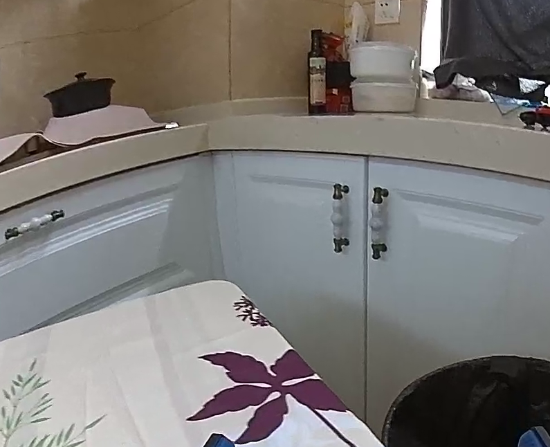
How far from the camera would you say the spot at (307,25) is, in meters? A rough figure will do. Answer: It's about 1.15 meters away.
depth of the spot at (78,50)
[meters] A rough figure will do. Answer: It's roughly 1.17 meters from the lens.
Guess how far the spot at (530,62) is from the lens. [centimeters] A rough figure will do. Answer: Approximately 92 centimeters.
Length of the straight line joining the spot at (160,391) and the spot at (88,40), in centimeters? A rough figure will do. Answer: ~126 centimeters
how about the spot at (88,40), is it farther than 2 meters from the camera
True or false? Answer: False.
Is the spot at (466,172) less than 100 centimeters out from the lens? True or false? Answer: True.
